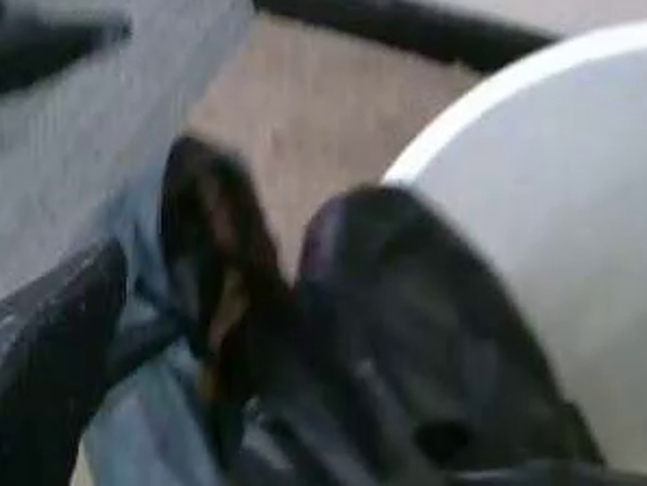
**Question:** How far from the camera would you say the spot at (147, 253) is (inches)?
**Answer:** About 8.7 inches.

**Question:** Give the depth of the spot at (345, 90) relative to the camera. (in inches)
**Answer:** About 29.0 inches.

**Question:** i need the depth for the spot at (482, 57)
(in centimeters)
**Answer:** About 67.2 centimeters.

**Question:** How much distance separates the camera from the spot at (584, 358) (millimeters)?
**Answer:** About 363 millimeters.

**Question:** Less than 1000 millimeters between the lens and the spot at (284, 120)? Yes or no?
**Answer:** Yes.

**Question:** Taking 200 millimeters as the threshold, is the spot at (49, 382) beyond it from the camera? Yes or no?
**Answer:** No.

